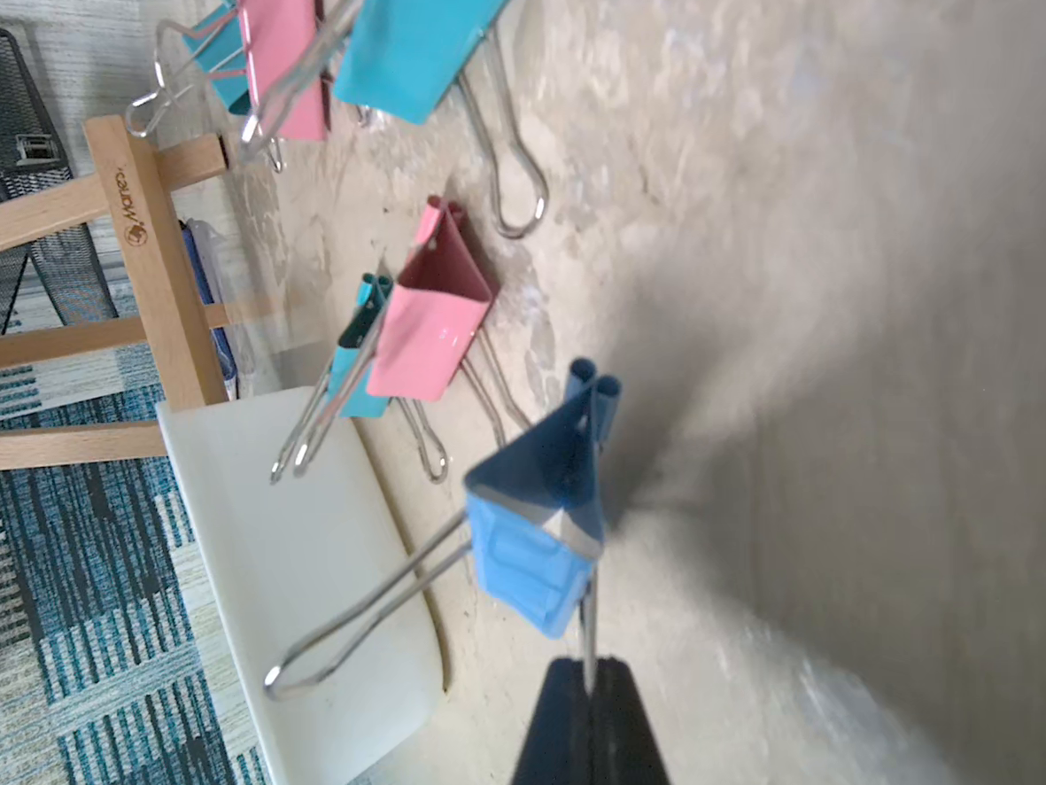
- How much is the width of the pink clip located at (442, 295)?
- 2.0 centimetres.
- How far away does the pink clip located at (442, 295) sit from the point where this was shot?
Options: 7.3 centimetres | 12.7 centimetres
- 12.7 centimetres
